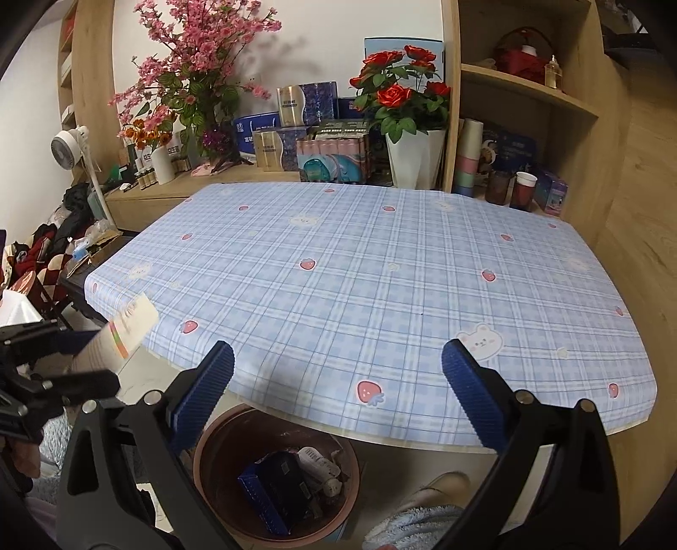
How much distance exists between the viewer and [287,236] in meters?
0.491

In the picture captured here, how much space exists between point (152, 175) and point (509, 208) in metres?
1.609

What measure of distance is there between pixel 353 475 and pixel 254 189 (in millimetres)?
733

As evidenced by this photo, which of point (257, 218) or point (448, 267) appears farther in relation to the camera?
point (257, 218)

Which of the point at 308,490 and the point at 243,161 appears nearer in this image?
the point at 308,490

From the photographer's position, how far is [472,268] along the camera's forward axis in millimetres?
396

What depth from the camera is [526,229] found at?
494 millimetres

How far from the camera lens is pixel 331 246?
1.502 feet

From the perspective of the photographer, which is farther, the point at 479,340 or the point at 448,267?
the point at 448,267

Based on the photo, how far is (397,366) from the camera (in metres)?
0.271

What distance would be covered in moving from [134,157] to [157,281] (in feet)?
5.210

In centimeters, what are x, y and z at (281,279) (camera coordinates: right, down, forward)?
(-8.8, 1.3, 39.4)

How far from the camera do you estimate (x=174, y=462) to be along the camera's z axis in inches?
1.65

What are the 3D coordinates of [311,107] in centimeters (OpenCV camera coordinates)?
(-9.8, -57.0, 77.9)

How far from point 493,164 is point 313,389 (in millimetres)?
855

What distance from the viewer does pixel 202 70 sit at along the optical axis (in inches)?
27.63

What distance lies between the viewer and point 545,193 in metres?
0.609

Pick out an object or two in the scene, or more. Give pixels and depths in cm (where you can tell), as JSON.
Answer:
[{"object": "white wrapper", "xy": [317, 461], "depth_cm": 41.1}, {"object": "blue box", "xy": [271, 487]}, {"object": "tabletop", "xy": [381, 275], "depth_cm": 39.2}]
